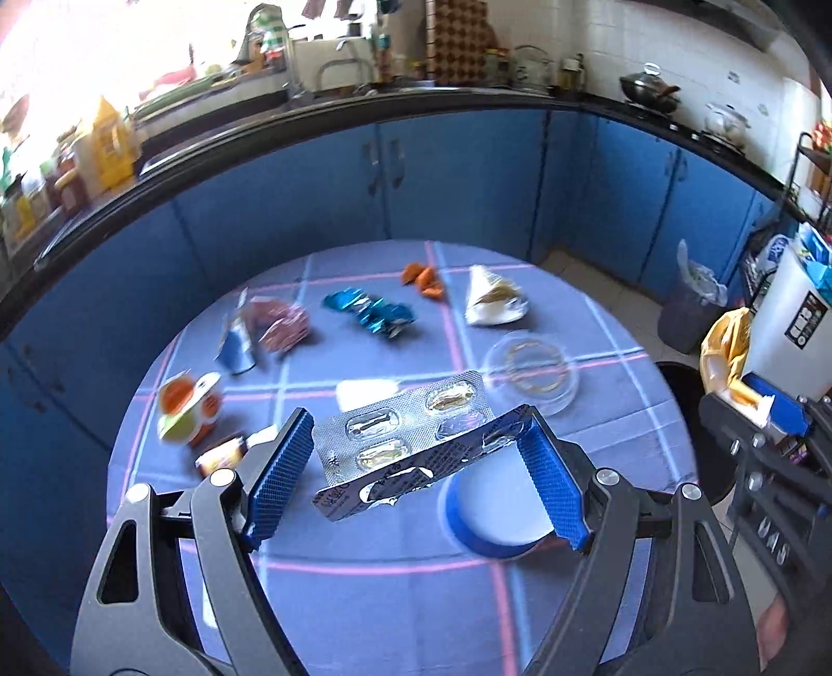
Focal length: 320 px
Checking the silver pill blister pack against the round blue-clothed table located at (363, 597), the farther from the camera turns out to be the round blue-clothed table.
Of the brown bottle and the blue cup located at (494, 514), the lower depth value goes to the blue cup.
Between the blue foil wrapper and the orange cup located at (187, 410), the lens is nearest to the orange cup.
